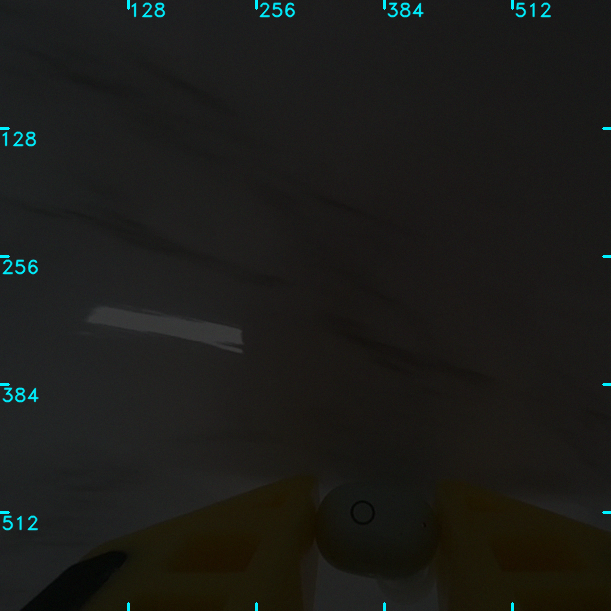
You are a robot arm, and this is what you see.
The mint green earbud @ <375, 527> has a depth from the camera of 8.0 cm.
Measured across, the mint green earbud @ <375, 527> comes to 2.0 cm.
